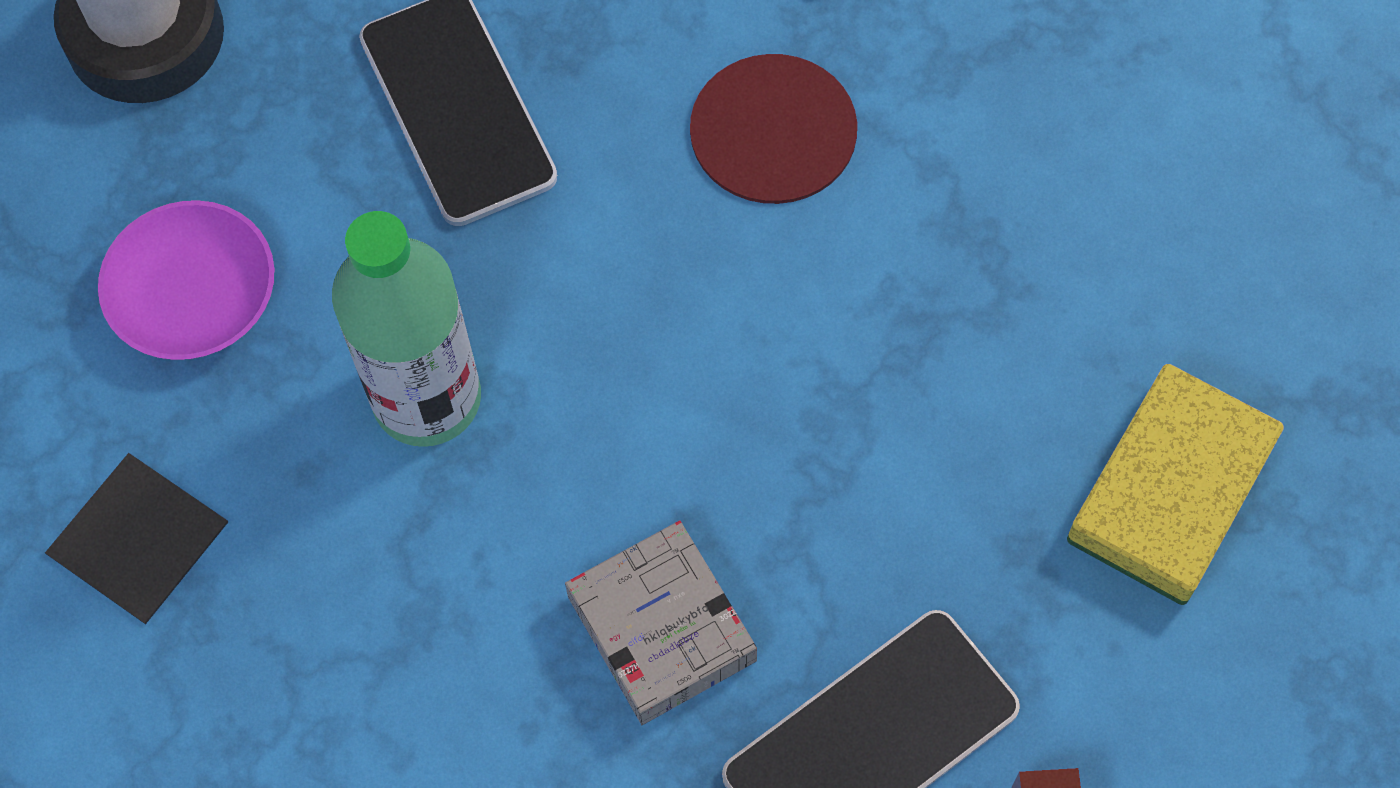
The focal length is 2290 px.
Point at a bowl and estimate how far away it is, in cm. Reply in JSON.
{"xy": [186, 280], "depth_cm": 131.2}
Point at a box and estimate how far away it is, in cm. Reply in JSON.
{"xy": [661, 622], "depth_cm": 120.5}
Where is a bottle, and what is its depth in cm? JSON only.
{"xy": [405, 332], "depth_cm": 114.4}
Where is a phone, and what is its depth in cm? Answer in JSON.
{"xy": [886, 718], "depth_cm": 120.3}
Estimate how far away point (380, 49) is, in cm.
136.5
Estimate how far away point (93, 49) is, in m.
1.336
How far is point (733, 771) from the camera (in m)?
1.193
